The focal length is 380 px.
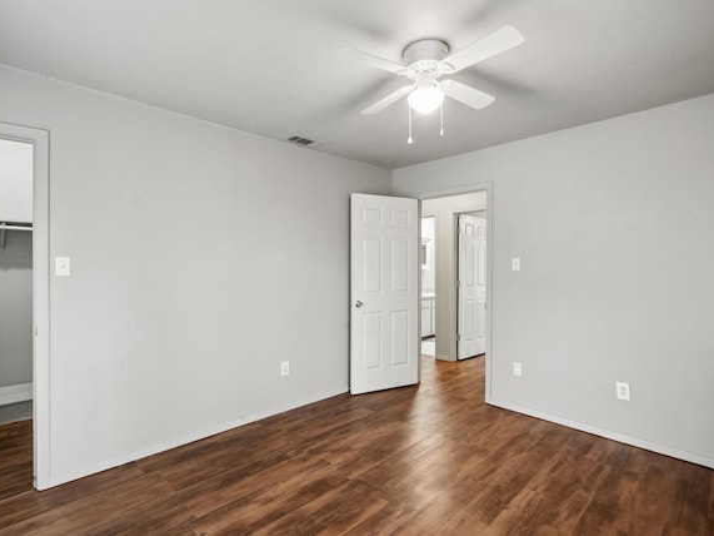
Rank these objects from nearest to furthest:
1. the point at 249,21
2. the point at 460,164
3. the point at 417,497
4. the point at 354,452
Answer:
the point at 249,21 → the point at 417,497 → the point at 354,452 → the point at 460,164

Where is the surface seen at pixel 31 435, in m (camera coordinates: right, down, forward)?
(-2.64, 1.35, 2.99)

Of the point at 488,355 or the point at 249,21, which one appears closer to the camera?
the point at 249,21

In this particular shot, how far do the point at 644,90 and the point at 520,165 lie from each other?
43.5 inches

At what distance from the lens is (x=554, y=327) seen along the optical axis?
336cm

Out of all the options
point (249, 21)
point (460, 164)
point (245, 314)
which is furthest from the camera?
point (460, 164)

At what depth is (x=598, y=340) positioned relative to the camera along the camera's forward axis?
3124mm

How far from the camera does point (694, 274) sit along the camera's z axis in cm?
271

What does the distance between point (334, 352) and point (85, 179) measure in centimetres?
267

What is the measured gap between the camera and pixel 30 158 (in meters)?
3.26

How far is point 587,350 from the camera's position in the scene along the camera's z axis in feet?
10.4

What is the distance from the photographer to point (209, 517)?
2.03m

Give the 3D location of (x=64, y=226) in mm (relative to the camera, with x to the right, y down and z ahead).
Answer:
(-1867, -267, 2355)

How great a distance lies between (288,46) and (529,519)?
9.34 ft

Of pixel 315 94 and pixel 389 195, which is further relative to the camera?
pixel 389 195

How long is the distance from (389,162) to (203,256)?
235 cm

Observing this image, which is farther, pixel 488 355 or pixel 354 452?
pixel 488 355

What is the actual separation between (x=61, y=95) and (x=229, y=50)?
1.23 m

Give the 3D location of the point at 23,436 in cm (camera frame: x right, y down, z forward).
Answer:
(-267, 134, 294)

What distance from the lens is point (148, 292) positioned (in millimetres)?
2715

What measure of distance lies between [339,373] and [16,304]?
10.0 ft

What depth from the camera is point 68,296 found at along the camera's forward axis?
7.76ft

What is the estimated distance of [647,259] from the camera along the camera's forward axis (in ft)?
9.50
